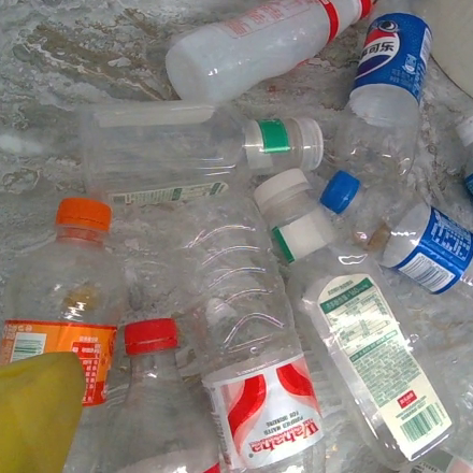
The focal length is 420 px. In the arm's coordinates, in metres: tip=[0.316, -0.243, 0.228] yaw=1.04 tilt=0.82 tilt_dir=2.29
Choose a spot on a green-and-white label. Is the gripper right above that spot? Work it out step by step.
Green-and-white label: pixel (377, 366)
Going straight down, the gripper lands at: (197, 362)
Error right in the picture: about 0.111 m
Error up in the picture: about -0.002 m
Picture right, in the arm's axes = (cos(yaw), sin(yaw)) = (cos(1.04), sin(1.04)) = (0.506, 0.862)
Picture up, in the arm's axes = (-sin(yaw), cos(yaw)) = (-0.862, 0.506)
Move = error right * picture right + error up * picture up = 0.111 * (0.506, 0.862) + (-0.002) * (-0.862, 0.506) = (0.058, 0.095) m
Target = tip + move = (0.316, -0.243) + (0.058, 0.095) = (0.374, -0.148) m
Length of the move = sqrt(0.058^2 + 0.095^2) = 0.111 m
Lined up (within 0.02 m)? 0.111 >= 0.02, so no
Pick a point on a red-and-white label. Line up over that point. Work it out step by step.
Red-and-white label: pixel (253, 410)
Going straight down, the gripper lands at: (197, 362)
Error right in the picture: about 0.029 m
Error up in the picture: about -0.024 m
Picture right, in the arm's axes = (cos(yaw), sin(yaw)) = (cos(1.04), sin(1.04)) = (0.506, 0.862)
Picture up, in the arm's axes = (-sin(yaw), cos(yaw)) = (-0.862, 0.506)
Move = error right * picture right + error up * picture up = 0.029 * (0.506, 0.862) + (-0.024) * (-0.862, 0.506) = (0.035, 0.013) m
Target = tip + move = (0.316, -0.243) + (0.035, 0.013) = (0.351, -0.230) m
Length of the move = sqrt(0.035^2 + 0.013^2) = 0.037 m
Lined up already (within 0.02 m)? 0.037 >= 0.02, so no
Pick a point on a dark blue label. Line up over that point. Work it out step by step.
Dark blue label: pixel (391, 55)
Going straight down, the gripper lands at: (197, 362)
Error right in the picture: about 0.134 m
Error up in the picture: about 0.232 m
Picture right, in the arm's axes = (cos(yaw), sin(yaw)) = (cos(1.04), sin(1.04)) = (0.506, 0.862)
Picture up, in the arm's axes = (-sin(yaw), cos(yaw)) = (-0.862, 0.506)
Move = error right * picture right + error up * picture up = 0.134 * (0.506, 0.862) + 0.232 * (-0.862, 0.506) = (-0.132, 0.233) m
Target = tip + move = (0.316, -0.243) + (-0.132, 0.233) = (0.184, -0.010) m
Length of the move = sqrt((-0.132)^2 + 0.233^2) = 0.268 m
Lined up already (within 0.02 m)? 0.268 >= 0.02, so no
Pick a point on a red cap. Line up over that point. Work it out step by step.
Red cap: pixel (362, 1)
Going straight down, the gripper lands at: (197, 362)
Error right in the picture: about 0.126 m
Error up in the picture: about 0.308 m
Picture right, in the arm's axes = (cos(yaw), sin(yaw)) = (cos(1.04), sin(1.04)) = (0.506, 0.862)
Picture up, in the arm's axes = (-sin(yaw), cos(yaw)) = (-0.862, 0.506)
Move = error right * picture right + error up * picture up = 0.126 * (0.506, 0.862) + 0.308 * (-0.862, 0.506) = (-0.202, 0.264) m
Target = tip + move = (0.316, -0.243) + (-0.202, 0.264) = (0.114, 0.021) m
Length of the move = sqrt((-0.202)^2 + 0.264^2) = 0.332 m
Lined up already (within 0.02 m)? 0.332 >= 0.02, so no
